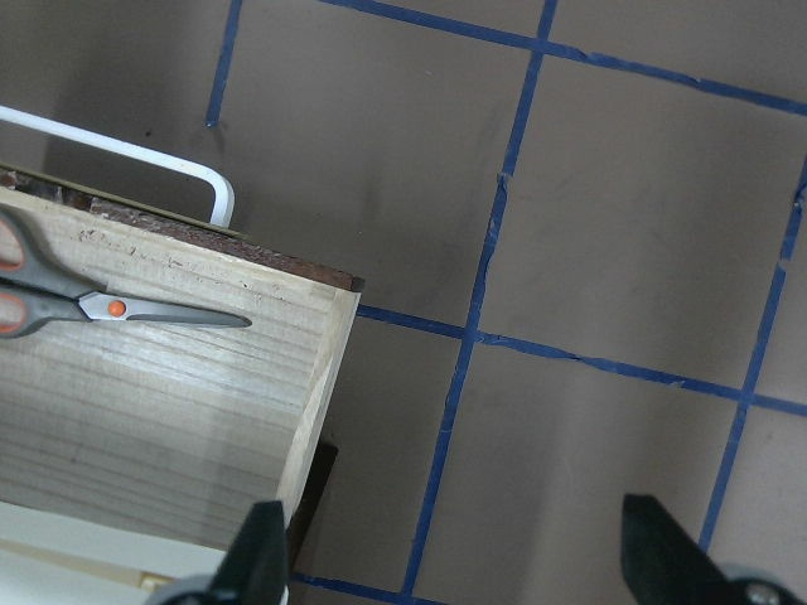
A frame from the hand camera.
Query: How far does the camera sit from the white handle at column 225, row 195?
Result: ~34.2 centimeters
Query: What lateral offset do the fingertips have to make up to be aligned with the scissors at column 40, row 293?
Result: left 23.9 centimeters
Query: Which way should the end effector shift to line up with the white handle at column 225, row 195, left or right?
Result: left
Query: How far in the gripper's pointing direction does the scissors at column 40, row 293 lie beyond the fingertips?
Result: ~20.8 centimeters
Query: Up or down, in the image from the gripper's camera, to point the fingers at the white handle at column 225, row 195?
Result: up
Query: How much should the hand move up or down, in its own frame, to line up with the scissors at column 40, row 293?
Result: up 4.1 centimeters
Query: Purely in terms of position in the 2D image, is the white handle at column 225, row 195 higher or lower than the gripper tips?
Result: higher
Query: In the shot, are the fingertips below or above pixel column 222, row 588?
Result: above
